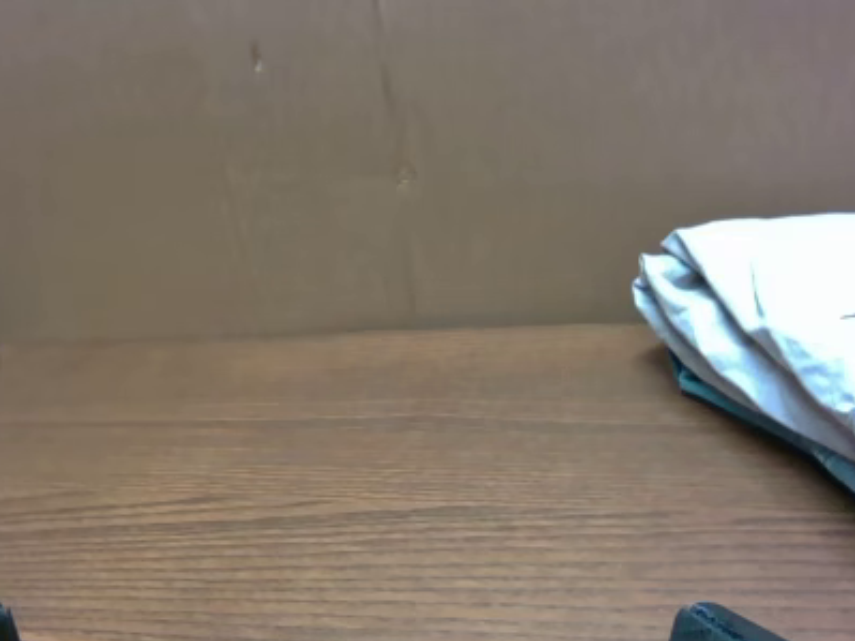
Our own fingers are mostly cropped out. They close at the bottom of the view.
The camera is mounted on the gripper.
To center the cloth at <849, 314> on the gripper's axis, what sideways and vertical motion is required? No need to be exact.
251 millimeters to the right, then 40 millimeters down
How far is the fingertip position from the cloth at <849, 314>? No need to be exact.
~361 millimeters
